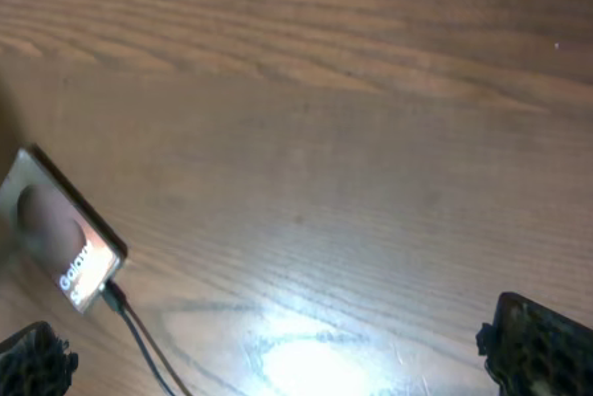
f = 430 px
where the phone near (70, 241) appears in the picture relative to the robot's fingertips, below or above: above
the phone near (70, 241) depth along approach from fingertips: 284 millimetres
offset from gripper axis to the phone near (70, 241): 186 millimetres to the left, 150 millimetres down
